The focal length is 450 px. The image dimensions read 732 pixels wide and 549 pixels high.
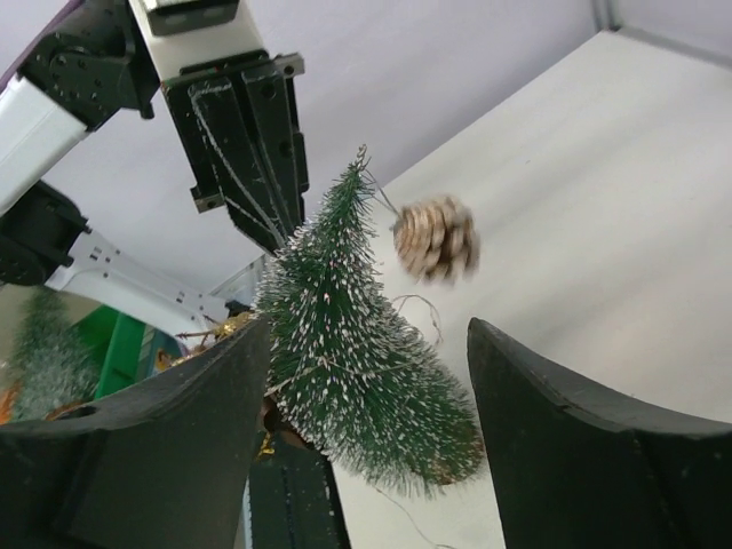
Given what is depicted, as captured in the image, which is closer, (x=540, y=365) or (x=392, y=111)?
(x=540, y=365)

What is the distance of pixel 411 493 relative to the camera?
1.591 feet

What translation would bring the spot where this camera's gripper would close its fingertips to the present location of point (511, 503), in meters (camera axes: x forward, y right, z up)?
(-0.044, 0.035, -0.037)

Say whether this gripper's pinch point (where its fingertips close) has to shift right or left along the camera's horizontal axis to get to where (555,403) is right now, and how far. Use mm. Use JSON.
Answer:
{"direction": "right", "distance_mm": 34}

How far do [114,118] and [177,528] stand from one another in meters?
0.771

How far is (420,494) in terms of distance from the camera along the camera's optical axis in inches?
18.87

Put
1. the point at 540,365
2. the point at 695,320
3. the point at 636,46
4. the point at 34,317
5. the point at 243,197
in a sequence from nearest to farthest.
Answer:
the point at 540,365
the point at 243,197
the point at 695,320
the point at 636,46
the point at 34,317

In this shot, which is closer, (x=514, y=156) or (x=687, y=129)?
(x=687, y=129)

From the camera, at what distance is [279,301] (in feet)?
0.710

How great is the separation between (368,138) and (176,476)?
79.5 centimetres

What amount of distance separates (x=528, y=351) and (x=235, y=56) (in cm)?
22.6

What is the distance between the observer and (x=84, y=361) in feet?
2.356

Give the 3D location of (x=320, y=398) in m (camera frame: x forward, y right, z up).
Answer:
(0.248, -0.028, -0.067)

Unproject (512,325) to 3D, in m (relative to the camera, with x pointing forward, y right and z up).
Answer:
(0.538, 0.170, -0.058)

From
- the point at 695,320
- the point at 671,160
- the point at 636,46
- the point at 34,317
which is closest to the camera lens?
the point at 695,320

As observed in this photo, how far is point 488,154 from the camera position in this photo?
74.5 cm

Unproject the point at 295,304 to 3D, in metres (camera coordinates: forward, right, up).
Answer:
(0.214, -0.036, -0.013)

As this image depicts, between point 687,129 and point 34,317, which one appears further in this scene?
point 34,317

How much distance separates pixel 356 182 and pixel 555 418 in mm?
135

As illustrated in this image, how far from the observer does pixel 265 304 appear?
0.223 meters

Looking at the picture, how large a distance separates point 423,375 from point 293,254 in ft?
0.450

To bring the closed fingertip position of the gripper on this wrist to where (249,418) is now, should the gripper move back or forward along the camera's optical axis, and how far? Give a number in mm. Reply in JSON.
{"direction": "back", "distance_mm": 24}

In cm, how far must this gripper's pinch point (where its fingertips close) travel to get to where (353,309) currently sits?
7.2

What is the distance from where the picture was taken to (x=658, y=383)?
418mm

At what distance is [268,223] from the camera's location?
0.925ft

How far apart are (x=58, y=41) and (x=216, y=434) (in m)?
0.313

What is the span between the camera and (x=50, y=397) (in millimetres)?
647
